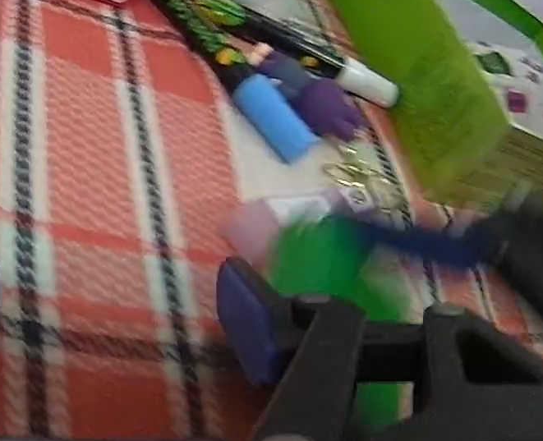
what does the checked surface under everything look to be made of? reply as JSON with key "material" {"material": "fabric"}
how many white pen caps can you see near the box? There is one white cap.
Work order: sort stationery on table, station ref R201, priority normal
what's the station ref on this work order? R201
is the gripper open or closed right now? Looks open
Order the marker at (286,45) and the surface at (103,11) by distance to the camera: which is closest? surface at (103,11)
